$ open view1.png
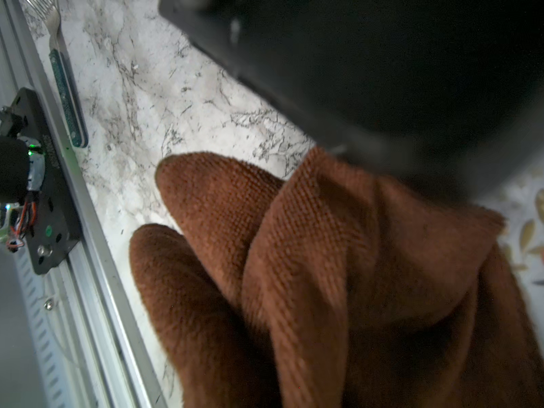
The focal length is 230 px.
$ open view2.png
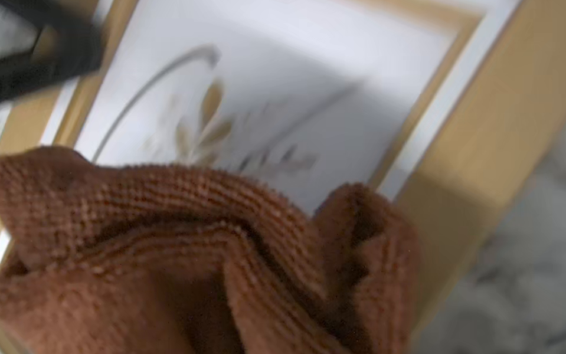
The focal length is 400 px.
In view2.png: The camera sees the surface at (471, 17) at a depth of 10.2 cm.
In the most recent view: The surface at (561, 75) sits 9.4 cm from the camera.
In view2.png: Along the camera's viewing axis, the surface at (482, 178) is 9.6 cm out.
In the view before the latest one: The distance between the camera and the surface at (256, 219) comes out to 6.8 cm.
